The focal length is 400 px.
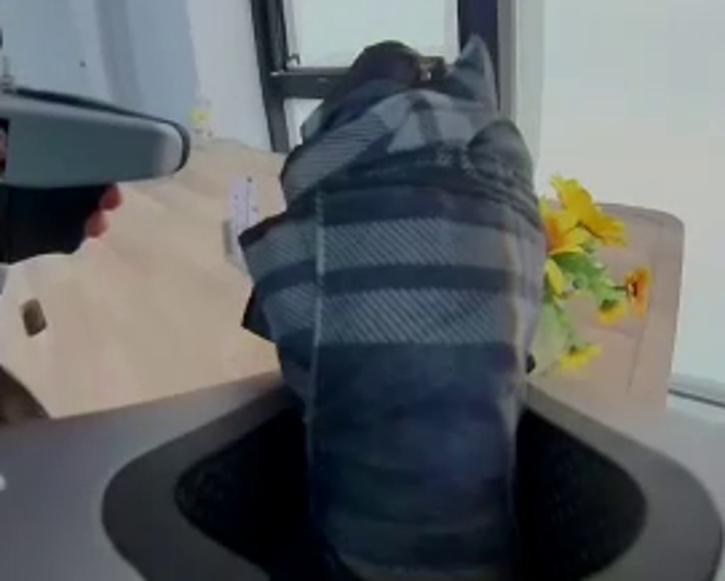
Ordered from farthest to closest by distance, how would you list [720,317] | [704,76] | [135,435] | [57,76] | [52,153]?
1. [57,76]
2. [720,317]
3. [704,76]
4. [52,153]
5. [135,435]

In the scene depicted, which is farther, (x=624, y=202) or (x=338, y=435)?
(x=624, y=202)

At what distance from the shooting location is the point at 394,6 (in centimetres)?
95.1

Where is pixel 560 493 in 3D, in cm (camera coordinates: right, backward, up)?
(4.2, -8.4, -4.8)

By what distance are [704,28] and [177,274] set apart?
3.483 feet

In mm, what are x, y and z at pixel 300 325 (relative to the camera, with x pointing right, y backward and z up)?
(-13, -89, -8)

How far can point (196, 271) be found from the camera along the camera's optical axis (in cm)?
58.8

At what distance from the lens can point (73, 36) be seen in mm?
1379

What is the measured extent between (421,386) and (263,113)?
1.552 metres

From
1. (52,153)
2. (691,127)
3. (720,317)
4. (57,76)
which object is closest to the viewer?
(52,153)

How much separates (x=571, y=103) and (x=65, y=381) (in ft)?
3.470

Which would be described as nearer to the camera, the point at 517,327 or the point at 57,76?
the point at 517,327

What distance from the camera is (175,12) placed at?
1.109 metres

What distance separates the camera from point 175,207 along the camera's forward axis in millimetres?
813

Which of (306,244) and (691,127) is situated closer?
(306,244)

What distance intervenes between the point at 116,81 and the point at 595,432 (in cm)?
213.8

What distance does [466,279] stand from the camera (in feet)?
0.267

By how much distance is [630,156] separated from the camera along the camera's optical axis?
77.5cm

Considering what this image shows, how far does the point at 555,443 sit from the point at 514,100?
3.282ft

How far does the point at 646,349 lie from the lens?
1.157 feet

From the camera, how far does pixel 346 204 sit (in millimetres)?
83

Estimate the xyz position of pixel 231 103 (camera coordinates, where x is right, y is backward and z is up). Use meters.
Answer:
(-0.483, -1.304, 0.638)
